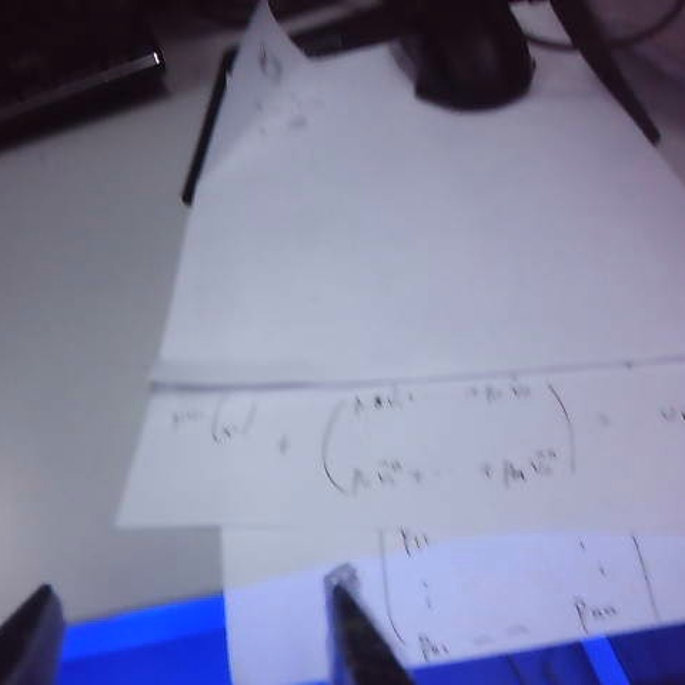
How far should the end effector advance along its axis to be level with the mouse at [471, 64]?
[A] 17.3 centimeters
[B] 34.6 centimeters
B
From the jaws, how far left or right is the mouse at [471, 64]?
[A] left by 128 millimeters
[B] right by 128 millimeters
B
